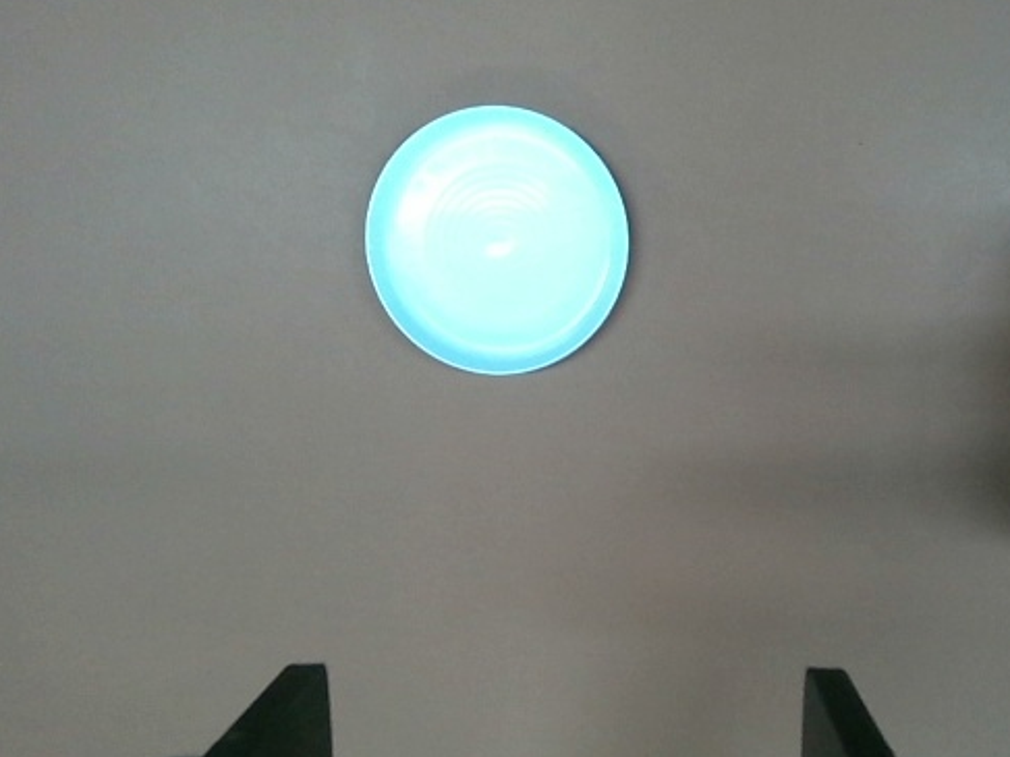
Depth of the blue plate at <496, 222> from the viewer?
22.4 in
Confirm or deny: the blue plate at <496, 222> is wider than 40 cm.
No
